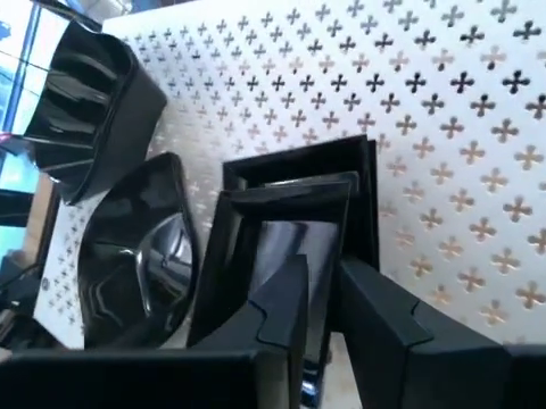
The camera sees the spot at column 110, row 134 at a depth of 7.4 in.
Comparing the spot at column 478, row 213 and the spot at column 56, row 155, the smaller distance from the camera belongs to the spot at column 478, row 213.
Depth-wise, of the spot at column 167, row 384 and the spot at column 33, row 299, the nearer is the spot at column 167, row 384.
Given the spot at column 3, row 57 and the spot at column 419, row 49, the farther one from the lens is the spot at column 3, row 57.
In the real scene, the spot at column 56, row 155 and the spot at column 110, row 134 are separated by 2.5 in, point to point.
